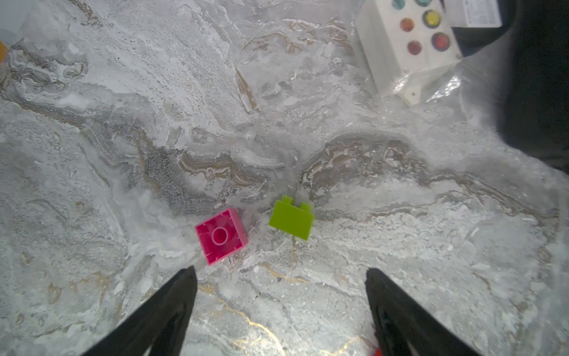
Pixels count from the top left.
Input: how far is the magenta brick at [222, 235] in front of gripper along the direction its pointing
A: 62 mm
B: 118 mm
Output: A: 62 mm
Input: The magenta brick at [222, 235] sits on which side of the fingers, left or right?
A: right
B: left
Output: B: left
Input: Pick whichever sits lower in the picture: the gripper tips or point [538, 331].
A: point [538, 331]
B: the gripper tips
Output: A: point [538, 331]
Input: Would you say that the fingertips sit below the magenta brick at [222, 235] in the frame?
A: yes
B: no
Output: A: yes
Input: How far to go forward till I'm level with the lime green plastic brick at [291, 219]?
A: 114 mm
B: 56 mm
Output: B: 56 mm
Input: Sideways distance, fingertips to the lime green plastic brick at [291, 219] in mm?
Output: 8 mm to the right
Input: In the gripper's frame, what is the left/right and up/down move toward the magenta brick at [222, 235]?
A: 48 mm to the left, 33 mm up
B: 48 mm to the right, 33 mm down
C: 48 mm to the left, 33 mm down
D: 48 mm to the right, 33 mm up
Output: C: 48 mm to the left, 33 mm down
